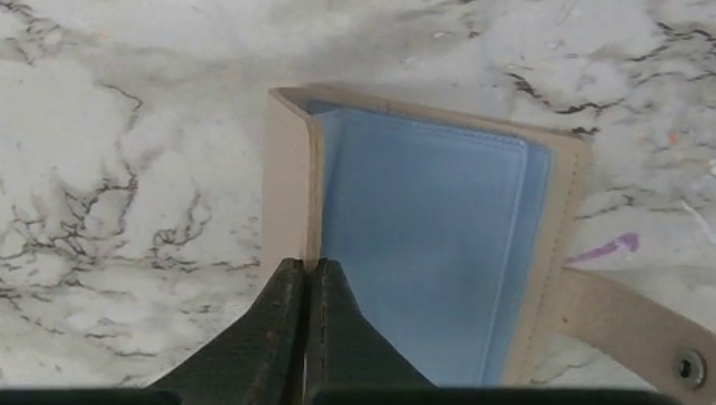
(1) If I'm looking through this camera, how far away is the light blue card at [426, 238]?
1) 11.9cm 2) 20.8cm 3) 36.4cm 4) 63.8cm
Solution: 2)
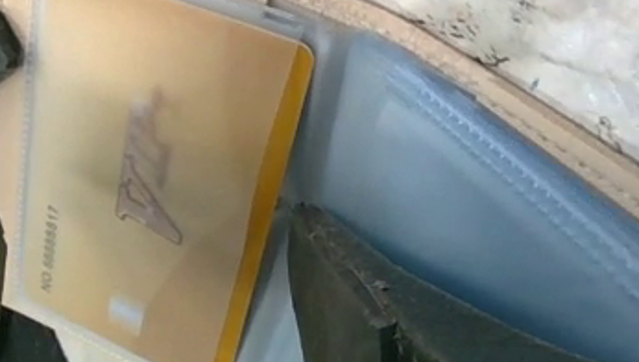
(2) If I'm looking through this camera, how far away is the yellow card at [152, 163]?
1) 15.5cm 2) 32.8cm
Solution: 1)
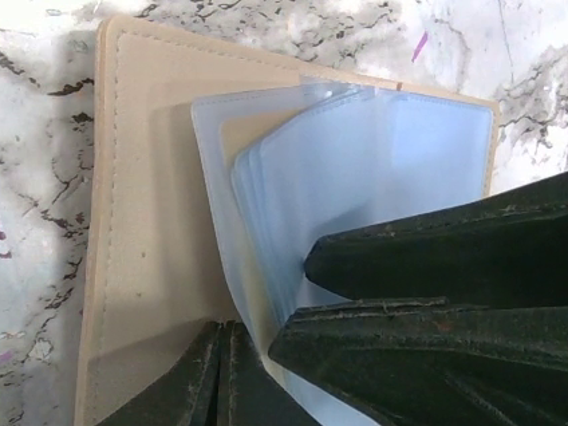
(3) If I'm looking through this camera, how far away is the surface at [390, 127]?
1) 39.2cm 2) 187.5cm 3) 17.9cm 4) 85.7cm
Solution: 3)
